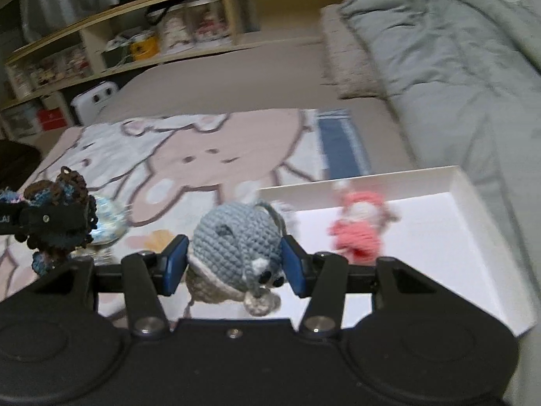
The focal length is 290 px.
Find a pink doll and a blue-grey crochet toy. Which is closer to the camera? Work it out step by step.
Pink doll: pixel (358, 230), depth ≈ 31.5 cm
Blue-grey crochet toy: pixel (237, 242), depth ≈ 11.7 cm
Depths: 11.7 < 31.5
Answer: blue-grey crochet toy
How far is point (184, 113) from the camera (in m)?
0.764
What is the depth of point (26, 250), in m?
0.426
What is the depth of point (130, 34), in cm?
129.6
